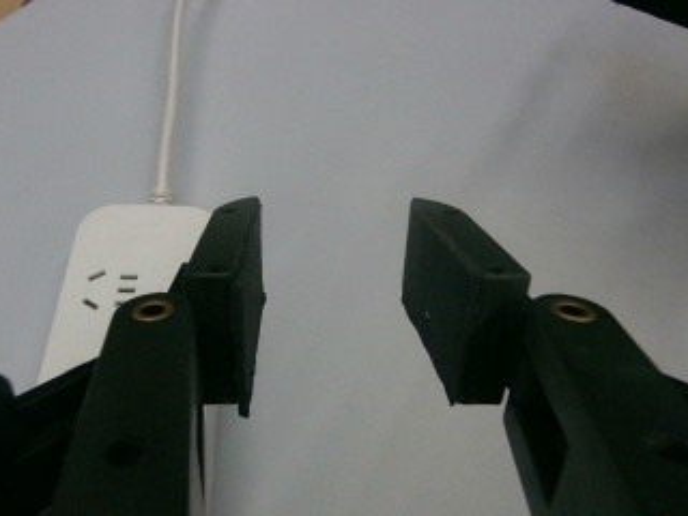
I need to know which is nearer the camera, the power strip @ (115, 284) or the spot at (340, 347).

The power strip @ (115, 284)

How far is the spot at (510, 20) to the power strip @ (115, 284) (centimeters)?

36.2 centimeters

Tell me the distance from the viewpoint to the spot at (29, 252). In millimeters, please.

233 millimeters

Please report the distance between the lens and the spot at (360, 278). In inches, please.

10.0 inches

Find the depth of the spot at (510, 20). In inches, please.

15.2 inches

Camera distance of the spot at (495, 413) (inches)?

8.9 inches

